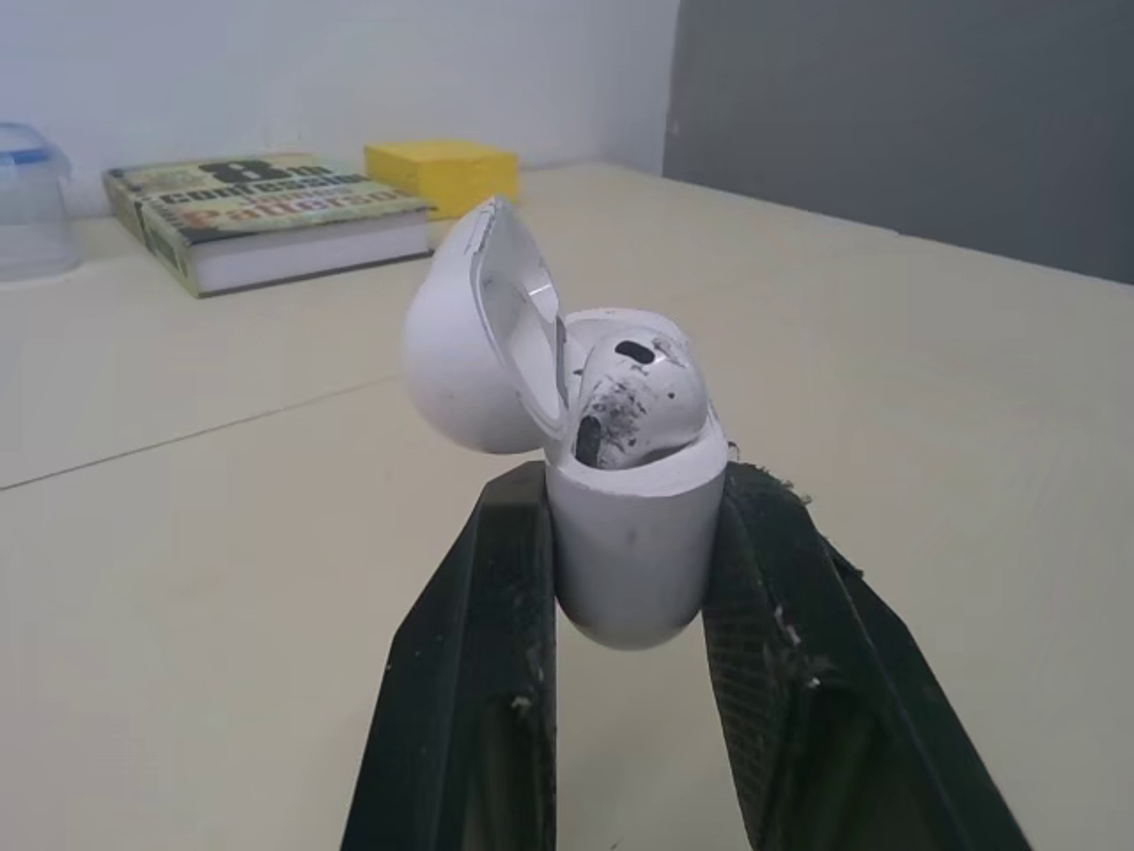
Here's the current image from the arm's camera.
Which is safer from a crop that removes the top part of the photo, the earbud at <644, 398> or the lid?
the earbud

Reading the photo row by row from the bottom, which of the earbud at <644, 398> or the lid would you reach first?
the earbud

